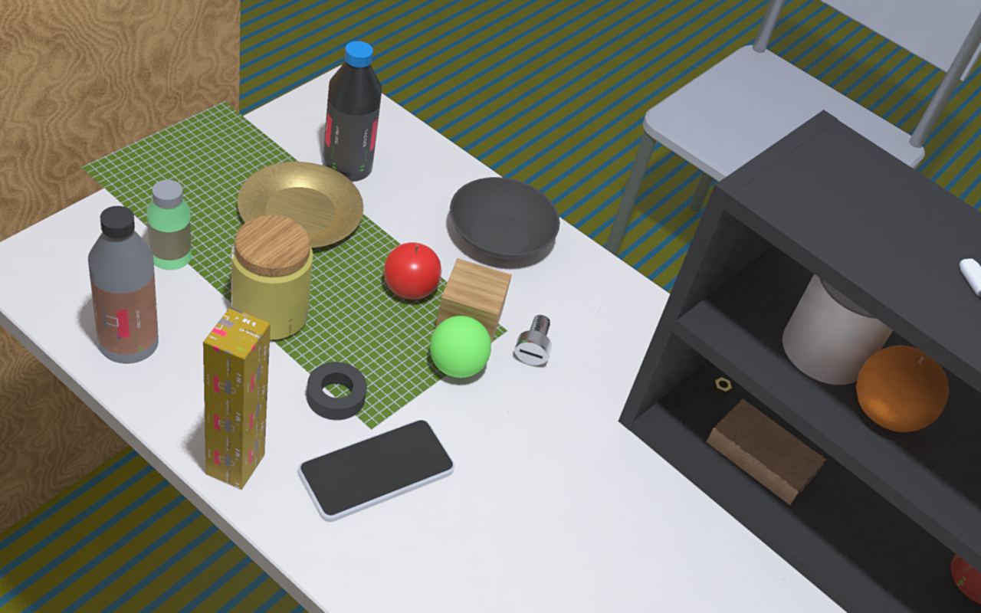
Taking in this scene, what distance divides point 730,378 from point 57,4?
901 millimetres

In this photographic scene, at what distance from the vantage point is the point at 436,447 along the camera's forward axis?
1.166 metres

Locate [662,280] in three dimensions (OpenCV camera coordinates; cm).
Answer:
(38.3, -5.7, 263.1)

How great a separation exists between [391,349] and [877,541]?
20.81 inches

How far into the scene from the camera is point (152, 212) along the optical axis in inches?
48.19

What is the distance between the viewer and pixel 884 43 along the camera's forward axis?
3451mm

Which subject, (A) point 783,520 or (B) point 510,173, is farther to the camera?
(B) point 510,173

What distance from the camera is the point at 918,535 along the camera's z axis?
3.878ft

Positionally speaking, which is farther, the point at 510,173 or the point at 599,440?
the point at 510,173

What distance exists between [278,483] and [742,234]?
49.3cm

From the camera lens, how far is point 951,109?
3279mm

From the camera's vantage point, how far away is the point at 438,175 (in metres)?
1.448

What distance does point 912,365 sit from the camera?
101.5 centimetres

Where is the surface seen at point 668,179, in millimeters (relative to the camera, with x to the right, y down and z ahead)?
(433, -308, 2870)

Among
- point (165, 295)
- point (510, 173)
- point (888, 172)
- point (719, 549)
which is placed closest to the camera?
point (888, 172)

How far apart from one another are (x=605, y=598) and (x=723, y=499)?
16.9 centimetres

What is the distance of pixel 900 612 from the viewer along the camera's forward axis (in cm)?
111.8
